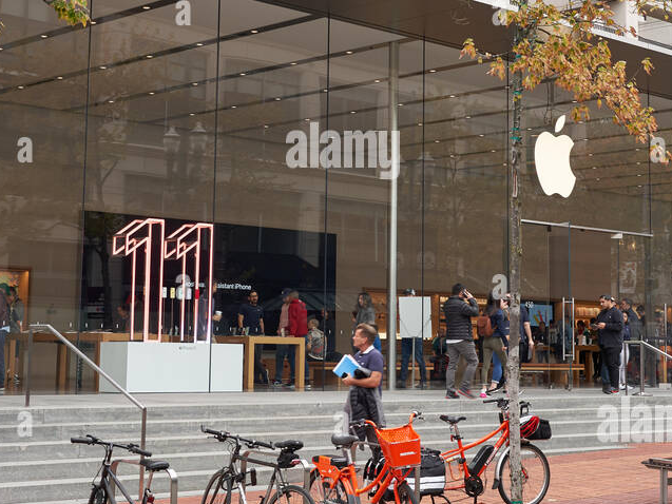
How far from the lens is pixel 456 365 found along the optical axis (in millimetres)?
20618

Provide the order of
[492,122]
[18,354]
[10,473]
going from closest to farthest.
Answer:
[10,473], [18,354], [492,122]

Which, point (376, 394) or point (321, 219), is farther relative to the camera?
point (321, 219)

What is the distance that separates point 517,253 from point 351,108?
13284 mm

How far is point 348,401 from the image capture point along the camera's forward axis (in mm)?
11534

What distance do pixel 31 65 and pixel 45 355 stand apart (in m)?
5.57

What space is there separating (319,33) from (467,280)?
7092 mm

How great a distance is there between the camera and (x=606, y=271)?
1145 inches

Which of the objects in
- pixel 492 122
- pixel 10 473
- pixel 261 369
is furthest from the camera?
pixel 492 122

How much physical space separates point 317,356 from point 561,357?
7.16 meters

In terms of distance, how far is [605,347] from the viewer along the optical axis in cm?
2256

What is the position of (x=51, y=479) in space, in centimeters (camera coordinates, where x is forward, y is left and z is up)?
(1265, 314, -250)

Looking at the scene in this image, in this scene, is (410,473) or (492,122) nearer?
(410,473)

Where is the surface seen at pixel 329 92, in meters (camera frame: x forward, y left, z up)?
(23.90, 0.13, 3.39)

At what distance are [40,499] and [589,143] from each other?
64.9ft

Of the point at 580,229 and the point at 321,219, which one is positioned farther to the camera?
the point at 580,229

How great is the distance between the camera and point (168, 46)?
2177 cm

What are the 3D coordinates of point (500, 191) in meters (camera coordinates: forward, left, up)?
(27.98, -4.08, 1.51)

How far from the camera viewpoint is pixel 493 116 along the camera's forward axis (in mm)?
27790

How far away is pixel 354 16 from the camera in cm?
2336

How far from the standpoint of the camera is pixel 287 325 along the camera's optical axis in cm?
2217

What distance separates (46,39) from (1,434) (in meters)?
9.31

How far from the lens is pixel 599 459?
681 inches
